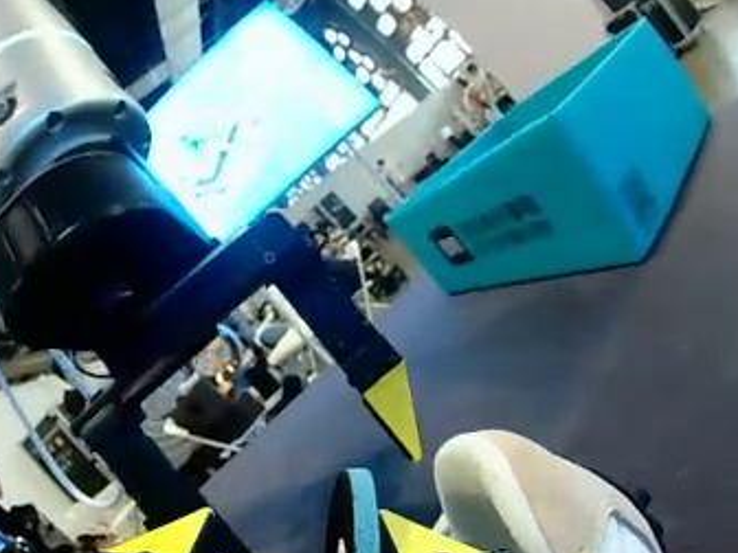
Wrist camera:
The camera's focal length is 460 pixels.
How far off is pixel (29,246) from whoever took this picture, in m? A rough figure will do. Pixel (29,246) lies at roughly 0.10 meters from the camera.
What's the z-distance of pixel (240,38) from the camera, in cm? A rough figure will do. From the viewpoint of this photo, pixel (240,38) is 157 centimeters away.
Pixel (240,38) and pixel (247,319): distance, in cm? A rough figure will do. Pixel (247,319) lies at a distance from pixel (240,38) of about 227 centimeters.
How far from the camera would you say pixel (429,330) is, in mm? Pixel (429,330) appears at a camera distance of 605 millimeters.
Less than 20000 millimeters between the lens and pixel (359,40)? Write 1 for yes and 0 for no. 1
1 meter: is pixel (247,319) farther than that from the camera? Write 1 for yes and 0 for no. 1
